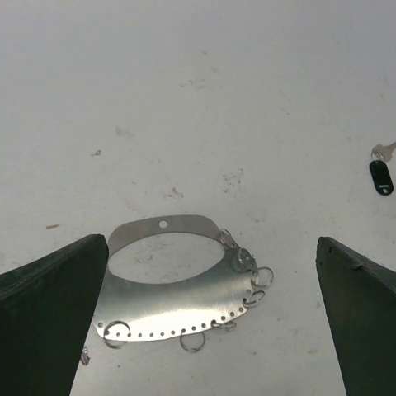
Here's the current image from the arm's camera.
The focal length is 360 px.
Measured sideways from the fingers, the position of the keys at x=381, y=175 is 19.8 cm right.
